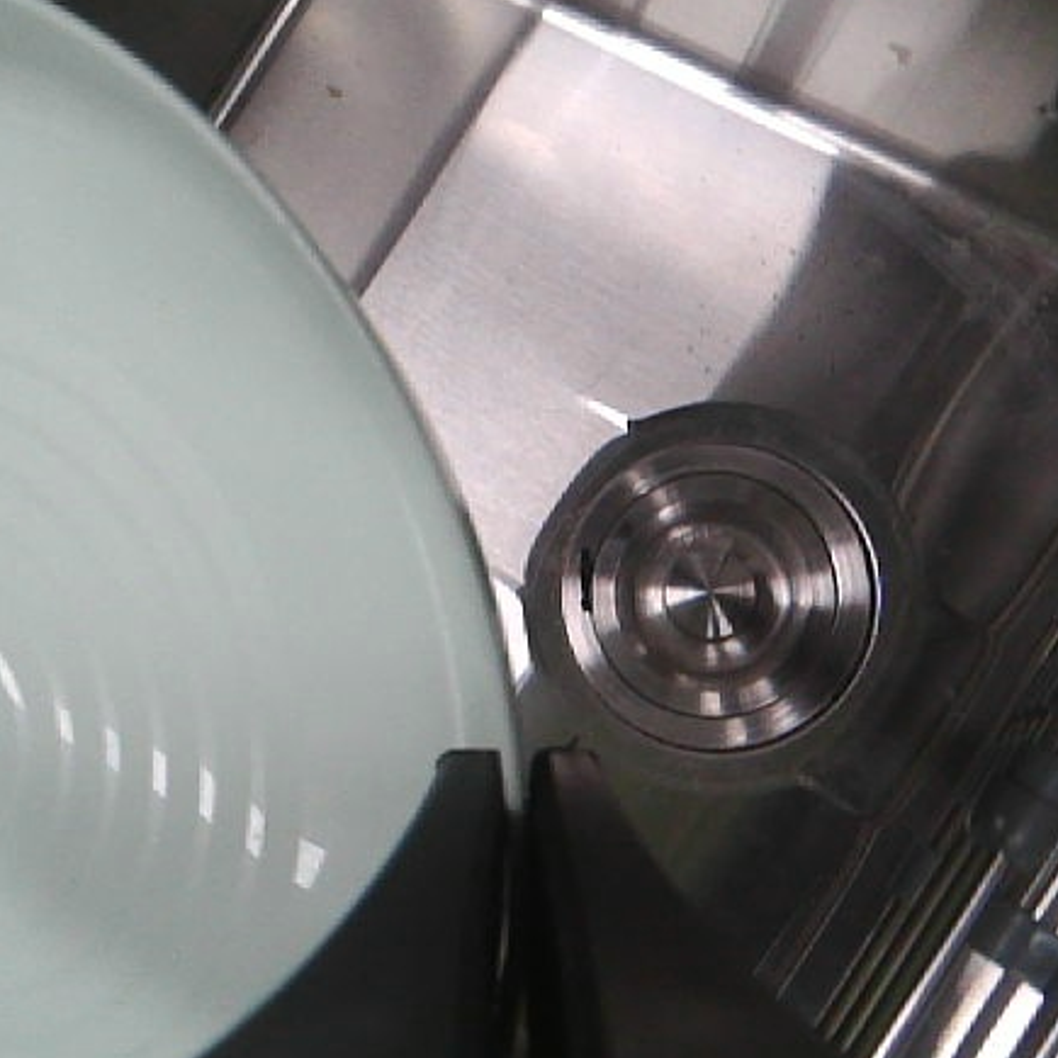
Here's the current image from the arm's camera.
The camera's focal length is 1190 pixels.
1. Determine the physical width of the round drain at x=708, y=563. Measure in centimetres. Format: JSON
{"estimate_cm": 12.1}
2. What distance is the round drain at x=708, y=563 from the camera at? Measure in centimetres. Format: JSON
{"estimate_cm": 42.6}
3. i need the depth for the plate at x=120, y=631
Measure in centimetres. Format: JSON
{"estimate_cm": 14.7}
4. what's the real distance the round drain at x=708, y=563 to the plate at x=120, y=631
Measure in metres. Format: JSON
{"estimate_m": 0.302}
